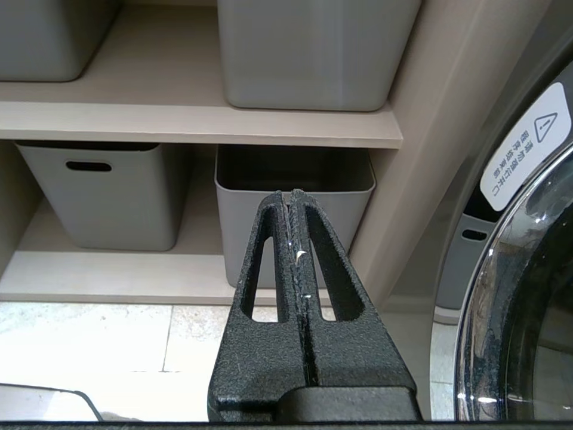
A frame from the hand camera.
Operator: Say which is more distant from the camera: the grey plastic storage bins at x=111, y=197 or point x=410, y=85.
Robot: The grey plastic storage bins at x=111, y=197
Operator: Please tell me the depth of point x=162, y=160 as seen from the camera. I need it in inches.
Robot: 26.6 inches
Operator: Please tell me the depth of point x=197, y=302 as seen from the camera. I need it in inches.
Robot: 31.9 inches
